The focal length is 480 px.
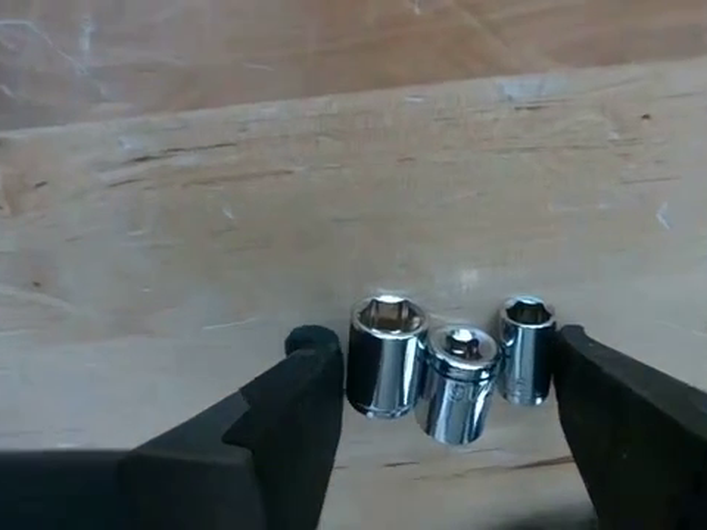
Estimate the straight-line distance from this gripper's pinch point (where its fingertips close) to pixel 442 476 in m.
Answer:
0.04

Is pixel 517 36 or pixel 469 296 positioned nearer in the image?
pixel 517 36

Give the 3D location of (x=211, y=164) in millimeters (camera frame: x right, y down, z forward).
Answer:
(-24, -18, 86)

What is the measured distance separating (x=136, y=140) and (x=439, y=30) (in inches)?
2.11

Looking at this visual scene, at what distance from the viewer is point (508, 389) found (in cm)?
9.9

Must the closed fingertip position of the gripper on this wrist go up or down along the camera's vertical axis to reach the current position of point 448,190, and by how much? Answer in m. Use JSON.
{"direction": "up", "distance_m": 0.032}

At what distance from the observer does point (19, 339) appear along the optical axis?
0.10 meters

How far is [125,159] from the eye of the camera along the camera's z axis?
86 millimetres

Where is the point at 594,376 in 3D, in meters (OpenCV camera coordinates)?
(0.042, 0.020, 0.079)

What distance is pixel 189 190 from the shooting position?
0.09 m

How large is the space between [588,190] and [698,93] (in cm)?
2.4

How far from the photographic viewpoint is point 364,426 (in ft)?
0.37

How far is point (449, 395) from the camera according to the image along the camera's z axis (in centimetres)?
9.2

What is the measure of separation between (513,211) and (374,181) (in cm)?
2.6

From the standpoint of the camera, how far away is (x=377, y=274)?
94 millimetres

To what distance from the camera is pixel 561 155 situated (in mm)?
82

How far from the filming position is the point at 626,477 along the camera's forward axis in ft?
0.23

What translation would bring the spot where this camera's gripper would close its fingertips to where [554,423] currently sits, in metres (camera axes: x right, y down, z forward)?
(0.027, 0.020, 0.004)

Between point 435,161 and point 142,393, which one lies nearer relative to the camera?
point 435,161

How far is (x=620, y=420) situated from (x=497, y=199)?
43mm

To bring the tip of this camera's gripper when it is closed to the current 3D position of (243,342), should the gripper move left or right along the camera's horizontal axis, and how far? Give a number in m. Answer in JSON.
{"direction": "left", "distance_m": 0.045}

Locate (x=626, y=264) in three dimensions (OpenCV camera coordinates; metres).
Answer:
(0.055, 0.000, 0.091)

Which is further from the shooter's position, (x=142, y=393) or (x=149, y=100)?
(x=142, y=393)

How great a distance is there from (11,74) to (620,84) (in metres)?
0.10
